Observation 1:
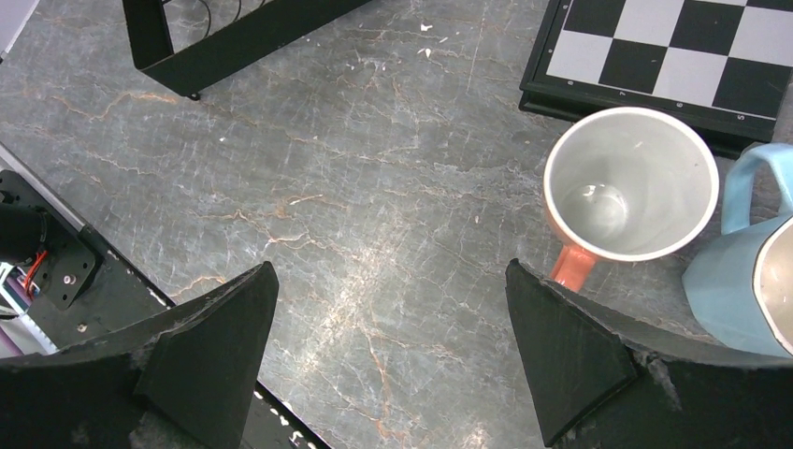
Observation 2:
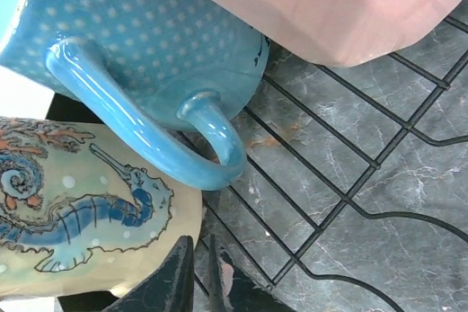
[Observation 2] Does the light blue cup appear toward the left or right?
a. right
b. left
b.
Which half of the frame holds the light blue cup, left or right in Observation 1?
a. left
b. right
b.
